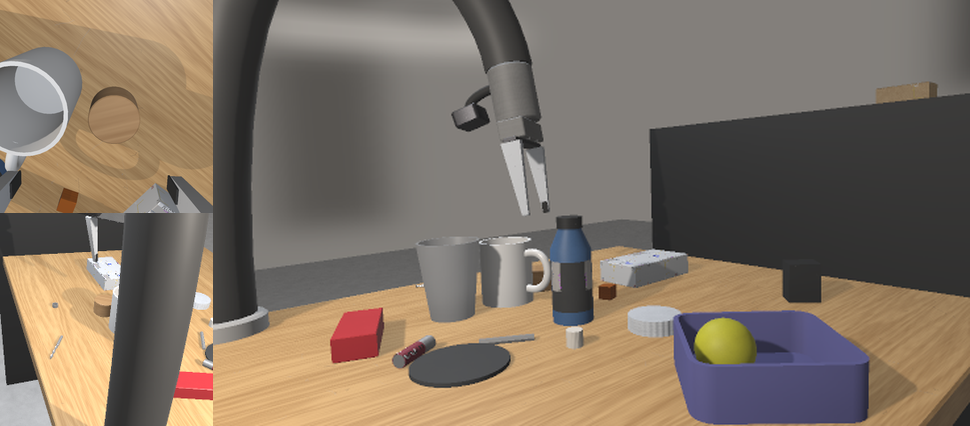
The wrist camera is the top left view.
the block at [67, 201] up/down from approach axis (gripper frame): Down by 7.9 cm.
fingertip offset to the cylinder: Right by 1.7 cm, then up by 2.3 cm, then forward by 7.7 cm.
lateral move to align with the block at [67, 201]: Left by 2.9 cm.
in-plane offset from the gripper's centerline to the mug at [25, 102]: Left by 7.0 cm, then up by 2.9 cm.
